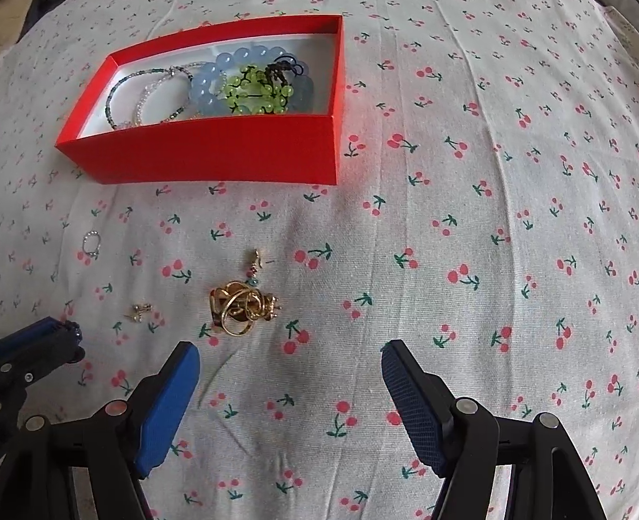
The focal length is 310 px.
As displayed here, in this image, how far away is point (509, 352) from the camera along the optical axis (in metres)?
0.135

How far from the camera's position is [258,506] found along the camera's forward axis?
11.5 centimetres

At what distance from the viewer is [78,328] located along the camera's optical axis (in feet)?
0.478

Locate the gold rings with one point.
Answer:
[242,307]

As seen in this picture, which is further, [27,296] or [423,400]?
[27,296]

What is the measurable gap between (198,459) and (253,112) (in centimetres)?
17.3

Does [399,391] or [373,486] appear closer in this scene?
[399,391]

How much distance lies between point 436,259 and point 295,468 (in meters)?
0.123

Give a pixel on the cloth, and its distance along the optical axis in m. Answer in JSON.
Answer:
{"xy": [490, 213], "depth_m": 0.156}

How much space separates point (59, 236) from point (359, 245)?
21.3 cm

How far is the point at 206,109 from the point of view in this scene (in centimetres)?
14.4

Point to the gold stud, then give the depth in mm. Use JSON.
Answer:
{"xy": [138, 310], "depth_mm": 154}

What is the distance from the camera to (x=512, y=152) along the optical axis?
16.5 cm

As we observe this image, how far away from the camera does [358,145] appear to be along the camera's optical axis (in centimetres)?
17.5

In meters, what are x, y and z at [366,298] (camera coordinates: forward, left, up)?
(0.147, -0.023, -0.018)

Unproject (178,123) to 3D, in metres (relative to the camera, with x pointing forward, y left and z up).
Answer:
(0.123, 0.064, 0.064)

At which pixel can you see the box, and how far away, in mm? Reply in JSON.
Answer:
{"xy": [215, 153], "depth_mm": 147}

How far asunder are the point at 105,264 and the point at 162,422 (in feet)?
0.461

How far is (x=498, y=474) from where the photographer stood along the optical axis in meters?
0.111

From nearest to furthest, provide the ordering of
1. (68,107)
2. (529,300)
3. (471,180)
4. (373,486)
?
(373,486) < (529,300) < (471,180) < (68,107)

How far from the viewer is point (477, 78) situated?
0.601ft
